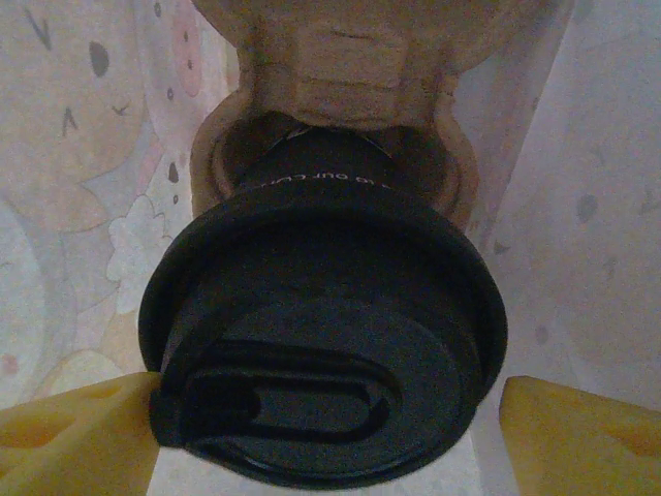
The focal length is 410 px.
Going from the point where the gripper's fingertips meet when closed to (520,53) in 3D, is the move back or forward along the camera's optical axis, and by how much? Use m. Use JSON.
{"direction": "forward", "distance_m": 0.062}

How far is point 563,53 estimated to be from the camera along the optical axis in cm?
15.0

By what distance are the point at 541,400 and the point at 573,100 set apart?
13.1cm

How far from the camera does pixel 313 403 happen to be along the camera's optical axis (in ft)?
0.299

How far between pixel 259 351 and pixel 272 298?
0.048 ft

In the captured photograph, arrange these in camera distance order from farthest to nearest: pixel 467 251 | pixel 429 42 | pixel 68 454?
pixel 429 42, pixel 467 251, pixel 68 454

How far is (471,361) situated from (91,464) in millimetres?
70

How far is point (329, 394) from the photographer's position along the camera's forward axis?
0.293 ft

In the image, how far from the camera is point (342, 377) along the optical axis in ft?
0.276

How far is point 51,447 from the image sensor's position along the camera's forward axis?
0.062 metres

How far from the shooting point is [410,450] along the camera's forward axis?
0.303 feet

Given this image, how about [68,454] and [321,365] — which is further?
[321,365]

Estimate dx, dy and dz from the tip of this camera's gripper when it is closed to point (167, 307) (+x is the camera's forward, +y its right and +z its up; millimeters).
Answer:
(0, -39, 20)

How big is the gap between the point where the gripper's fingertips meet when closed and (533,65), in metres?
0.146

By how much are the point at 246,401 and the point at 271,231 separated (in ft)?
0.126

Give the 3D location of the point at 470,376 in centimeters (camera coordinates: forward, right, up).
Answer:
(8.1, 2.8, -2.6)

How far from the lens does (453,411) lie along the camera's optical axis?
86mm

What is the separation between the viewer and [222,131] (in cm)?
13.8

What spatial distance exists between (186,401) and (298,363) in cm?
2.4

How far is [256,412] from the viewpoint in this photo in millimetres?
91

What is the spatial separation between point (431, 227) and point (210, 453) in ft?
0.235

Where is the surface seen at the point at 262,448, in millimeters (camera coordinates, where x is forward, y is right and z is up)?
(95, -15, -47)

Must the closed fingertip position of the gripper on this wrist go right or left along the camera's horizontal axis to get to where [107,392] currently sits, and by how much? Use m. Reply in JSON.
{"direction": "left", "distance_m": 0.045}

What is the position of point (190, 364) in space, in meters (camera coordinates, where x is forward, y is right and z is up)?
(0.083, -0.028, -0.024)

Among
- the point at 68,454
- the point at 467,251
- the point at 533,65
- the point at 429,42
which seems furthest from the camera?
the point at 533,65

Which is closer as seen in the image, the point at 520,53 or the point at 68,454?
the point at 68,454

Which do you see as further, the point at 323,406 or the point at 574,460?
the point at 323,406
